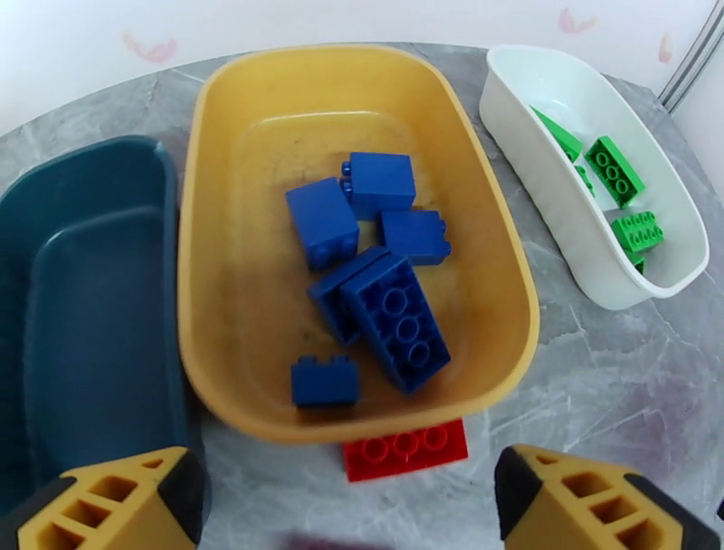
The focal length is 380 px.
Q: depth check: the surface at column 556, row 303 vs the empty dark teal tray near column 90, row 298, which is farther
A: The more distant is the surface at column 556, row 303.
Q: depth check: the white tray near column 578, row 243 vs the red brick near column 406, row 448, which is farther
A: The more distant is the white tray.
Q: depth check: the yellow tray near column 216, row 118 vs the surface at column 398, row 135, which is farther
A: The more distant is the surface at column 398, row 135.
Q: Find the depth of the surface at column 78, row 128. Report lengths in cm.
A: I'd say 27.1 centimetres.
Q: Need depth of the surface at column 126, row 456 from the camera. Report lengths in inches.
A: 6.9 inches from the camera.
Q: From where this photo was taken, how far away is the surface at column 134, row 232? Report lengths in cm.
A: Maybe 22.8 centimetres.
